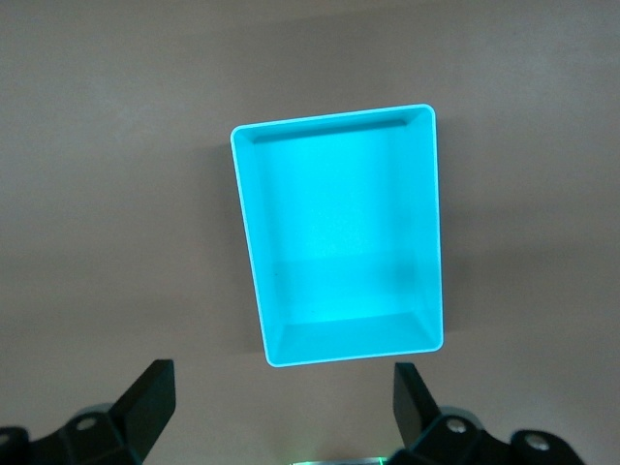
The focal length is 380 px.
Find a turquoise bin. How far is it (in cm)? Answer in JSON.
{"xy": [344, 233], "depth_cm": 55.9}
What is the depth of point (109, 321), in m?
0.60
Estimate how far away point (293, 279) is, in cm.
57.6
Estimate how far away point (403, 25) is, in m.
0.50
